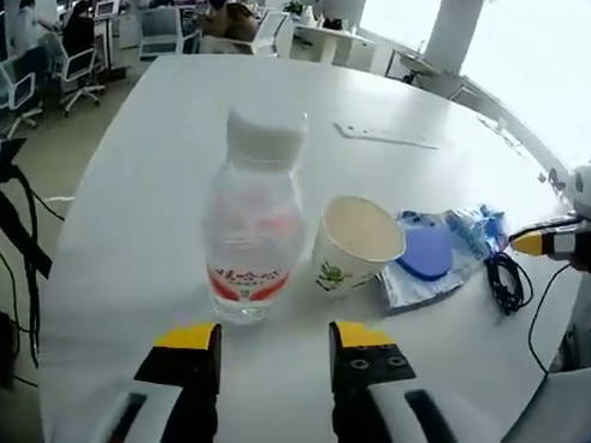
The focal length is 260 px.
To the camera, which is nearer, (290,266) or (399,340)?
(290,266)

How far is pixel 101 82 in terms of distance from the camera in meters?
2.03

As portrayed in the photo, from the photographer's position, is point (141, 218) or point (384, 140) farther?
point (384, 140)

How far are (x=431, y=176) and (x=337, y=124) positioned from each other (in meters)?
0.22

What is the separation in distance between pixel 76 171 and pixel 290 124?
182.3 centimetres

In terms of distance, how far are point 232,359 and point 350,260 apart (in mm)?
122

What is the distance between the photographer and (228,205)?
10.3 cm

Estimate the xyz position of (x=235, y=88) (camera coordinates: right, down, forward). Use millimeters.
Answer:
(-137, -312, 525)

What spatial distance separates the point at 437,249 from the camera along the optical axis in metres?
0.30

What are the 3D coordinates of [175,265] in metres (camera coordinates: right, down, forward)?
(-0.114, 0.043, 0.220)

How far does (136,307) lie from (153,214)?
0.11 m

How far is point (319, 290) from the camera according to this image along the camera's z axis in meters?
0.23

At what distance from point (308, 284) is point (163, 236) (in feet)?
0.51

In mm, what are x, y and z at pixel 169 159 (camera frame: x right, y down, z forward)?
(-176, -87, 317)

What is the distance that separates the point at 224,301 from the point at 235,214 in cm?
8.0

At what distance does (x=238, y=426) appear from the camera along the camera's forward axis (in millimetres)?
142

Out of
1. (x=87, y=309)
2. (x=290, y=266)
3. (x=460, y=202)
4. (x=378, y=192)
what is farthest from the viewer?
(x=460, y=202)

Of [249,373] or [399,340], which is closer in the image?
[249,373]

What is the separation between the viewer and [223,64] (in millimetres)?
651

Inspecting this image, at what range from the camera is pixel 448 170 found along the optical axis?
492 mm

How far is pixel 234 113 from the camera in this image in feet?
0.27

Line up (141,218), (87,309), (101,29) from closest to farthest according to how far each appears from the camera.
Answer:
(87,309), (141,218), (101,29)

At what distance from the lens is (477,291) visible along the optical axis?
10.96 inches
